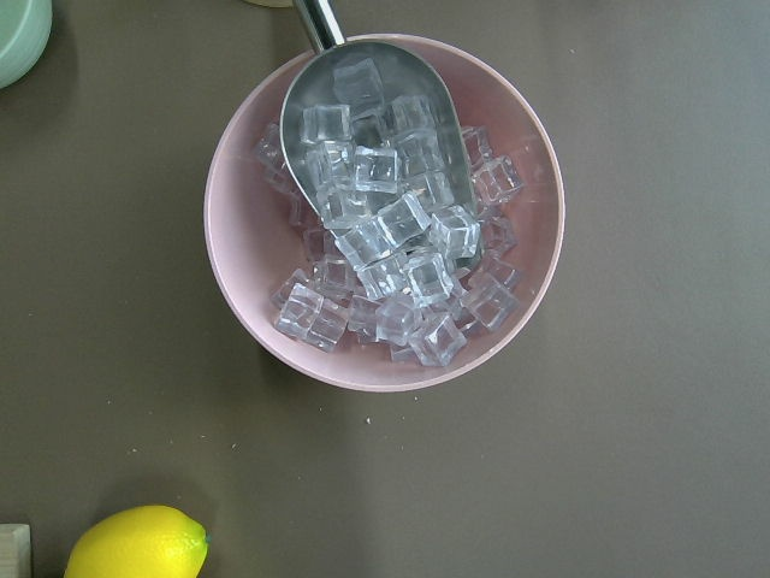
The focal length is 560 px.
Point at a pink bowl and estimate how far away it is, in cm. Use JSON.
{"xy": [255, 249], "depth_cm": 35.2}
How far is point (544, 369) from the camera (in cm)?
39.7
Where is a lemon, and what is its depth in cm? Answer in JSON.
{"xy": [146, 541], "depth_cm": 35.2}
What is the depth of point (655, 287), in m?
0.397
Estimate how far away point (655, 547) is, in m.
0.387
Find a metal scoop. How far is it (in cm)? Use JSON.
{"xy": [407, 75], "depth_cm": 31.0}
